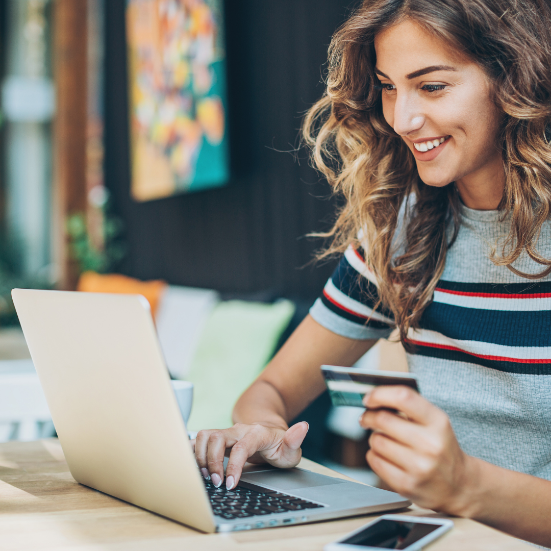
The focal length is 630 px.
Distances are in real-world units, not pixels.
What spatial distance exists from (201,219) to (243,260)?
512 mm

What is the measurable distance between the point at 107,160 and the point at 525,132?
4.18 metres

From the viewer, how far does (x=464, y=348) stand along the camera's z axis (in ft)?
3.50

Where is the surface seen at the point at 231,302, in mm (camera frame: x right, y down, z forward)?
(-174, 107, 2520)

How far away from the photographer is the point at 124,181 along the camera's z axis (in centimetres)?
446

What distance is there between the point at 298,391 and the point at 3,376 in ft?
2.09

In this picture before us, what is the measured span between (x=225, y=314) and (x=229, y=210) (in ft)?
2.50

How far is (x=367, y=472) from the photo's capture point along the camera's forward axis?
232 centimetres

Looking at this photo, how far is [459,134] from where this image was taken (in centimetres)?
98

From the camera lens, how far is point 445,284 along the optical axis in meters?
1.13

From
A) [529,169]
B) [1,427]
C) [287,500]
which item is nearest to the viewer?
[287,500]

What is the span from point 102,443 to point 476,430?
648mm

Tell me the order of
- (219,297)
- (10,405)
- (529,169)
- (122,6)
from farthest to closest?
(122,6) > (219,297) > (10,405) > (529,169)

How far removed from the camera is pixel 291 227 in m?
2.49

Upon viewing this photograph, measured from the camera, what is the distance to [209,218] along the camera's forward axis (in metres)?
3.20

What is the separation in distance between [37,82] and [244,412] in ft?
17.2

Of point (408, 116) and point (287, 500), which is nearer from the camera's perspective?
point (287, 500)

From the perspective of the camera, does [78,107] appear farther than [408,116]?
Yes

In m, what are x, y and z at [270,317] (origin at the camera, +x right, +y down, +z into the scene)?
(-0.02, 0.14, 2.15)

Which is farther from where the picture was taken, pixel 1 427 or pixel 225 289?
pixel 225 289

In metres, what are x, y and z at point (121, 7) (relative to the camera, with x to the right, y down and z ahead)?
(-1.07, -1.86, 4.39)

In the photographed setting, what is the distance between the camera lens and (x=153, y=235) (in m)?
3.96

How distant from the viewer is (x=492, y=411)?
1027 mm
